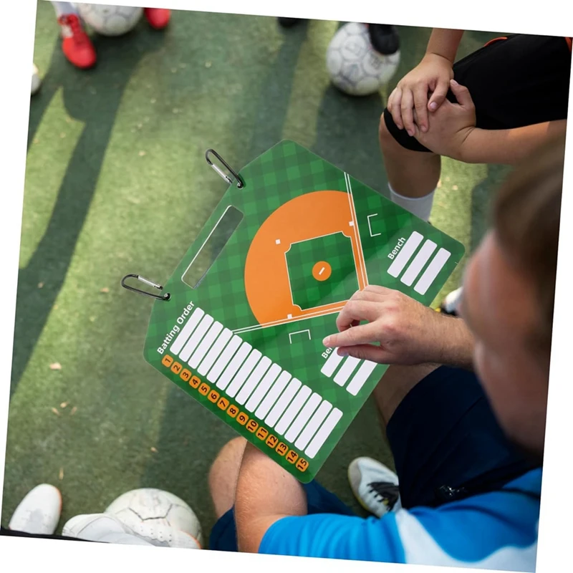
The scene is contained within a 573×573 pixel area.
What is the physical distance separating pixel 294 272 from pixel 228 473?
1.65 ft

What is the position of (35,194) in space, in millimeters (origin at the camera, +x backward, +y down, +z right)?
(-1418, -245, -668)

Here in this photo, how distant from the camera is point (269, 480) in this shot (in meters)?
0.90

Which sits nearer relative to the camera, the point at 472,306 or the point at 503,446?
the point at 472,306

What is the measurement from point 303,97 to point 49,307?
0.87 metres

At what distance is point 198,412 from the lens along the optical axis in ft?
4.30

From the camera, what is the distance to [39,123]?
146 cm

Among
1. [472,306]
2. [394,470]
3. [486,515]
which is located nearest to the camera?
[472,306]

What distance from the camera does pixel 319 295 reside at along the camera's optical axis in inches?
33.7

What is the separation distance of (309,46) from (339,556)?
4.19 ft

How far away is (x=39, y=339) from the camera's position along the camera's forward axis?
4.46 ft

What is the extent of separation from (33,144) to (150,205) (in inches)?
14.7

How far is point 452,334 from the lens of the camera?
838mm

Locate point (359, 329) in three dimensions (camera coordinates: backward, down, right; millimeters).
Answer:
(-786, 63, 108)

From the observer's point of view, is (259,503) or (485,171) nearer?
(259,503)

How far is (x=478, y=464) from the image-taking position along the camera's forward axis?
83cm

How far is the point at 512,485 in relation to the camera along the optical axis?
0.75 m

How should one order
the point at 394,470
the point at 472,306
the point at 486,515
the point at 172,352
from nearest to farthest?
the point at 472,306
the point at 486,515
the point at 172,352
the point at 394,470

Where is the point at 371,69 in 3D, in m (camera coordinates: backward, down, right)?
(-1.35, -0.55, 0.22)

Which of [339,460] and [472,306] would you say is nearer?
[472,306]

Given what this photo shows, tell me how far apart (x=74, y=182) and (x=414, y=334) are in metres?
1.04

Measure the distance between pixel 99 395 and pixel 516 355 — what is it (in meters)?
1.06

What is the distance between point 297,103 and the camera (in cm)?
145
